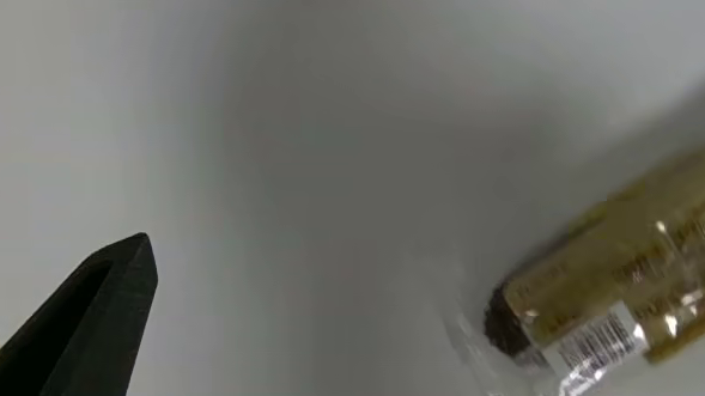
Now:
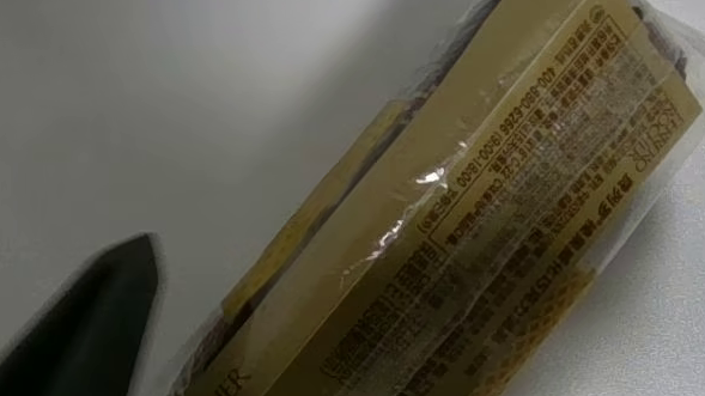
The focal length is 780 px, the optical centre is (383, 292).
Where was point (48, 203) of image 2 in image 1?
[466, 154]
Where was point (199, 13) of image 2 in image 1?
[586, 71]
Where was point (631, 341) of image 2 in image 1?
out of view
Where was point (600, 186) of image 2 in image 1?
out of view
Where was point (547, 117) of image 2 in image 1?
out of view
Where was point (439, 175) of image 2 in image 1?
out of view
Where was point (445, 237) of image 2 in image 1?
out of view
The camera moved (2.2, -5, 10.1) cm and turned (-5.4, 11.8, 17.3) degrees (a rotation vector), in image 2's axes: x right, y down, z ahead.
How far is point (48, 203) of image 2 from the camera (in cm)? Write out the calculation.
Same point in image 1: (466, 154)
Lens distortion: small
With the camera's turn undone = (466, 154) rotated by (5.4, -11.8, -17.3) degrees = (250, 82)
Disparity in x = 250 - 48 = 202 px
Pixels from centre = 250 - 383 = -133 px
Depth = (focal length · move right - pixels from centre · move ahead) / disparity = (780 · 2.2 - (-133) · 10.1) / 202 = (1716 - (-1343.3)) / 202 = 3059.3 / 202 = 15.1 cm
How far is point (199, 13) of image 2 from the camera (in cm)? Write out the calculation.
Same point in image 1: (586, 71)
Lens distortion: small
With the camera's turn undone = (586, 71) rotated by (5.4, -11.8, -17.3) degrees = (341, -31)
Disparity in x = 341 - 199 = 142 px
Pixels from centre = 341 - 383 = -42 px
Depth = (focal length · move right - pixels from centre · move ahead) / disparity = (780 · 2.2 - (-42) · 10.1) / 142 = (1716 - (-424.2)) / 142 = 2140.2 / 142 = 15.1 cm
